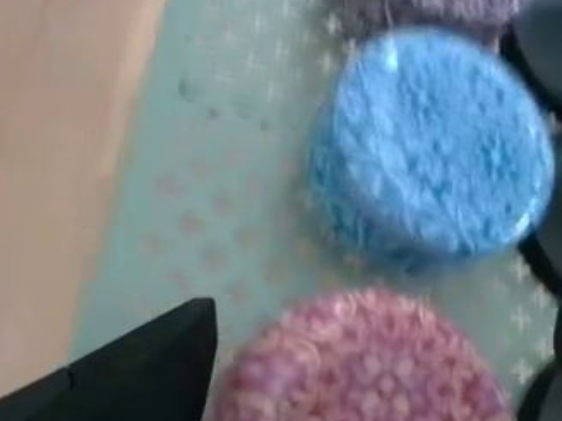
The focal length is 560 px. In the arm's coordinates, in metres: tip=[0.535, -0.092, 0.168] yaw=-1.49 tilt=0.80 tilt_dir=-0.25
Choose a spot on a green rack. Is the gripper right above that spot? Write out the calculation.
Green rack: at (223, 182)
Going straight down, the gripper lands at: (243, 401)
Error right in the picture ≈ -0.020 m
Error up in the picture ≈ 0.112 m
Picture right, in the arm's axes = (cos(yaw), sin(yaw)) = (cos(-1.49), sin(-1.49)) = (0.081, -0.997)
Picture up, in the arm's axes = (-sin(yaw), cos(yaw)) = (0.997, 0.081)
Move = error right · picture right + error up · picture up = -0.020 · (0.081, -0.997) + 0.112 · (0.997, 0.081) = (0.110, 0.029) m
Target = tip + move = (0.535, -0.092) + (0.110, 0.029) = (0.645, -0.063) m
Distance to move = √(0.110² + 0.029²) = 0.114 m
Lined up (within 0.02 m)? 0.114 ≥ 0.02, so no
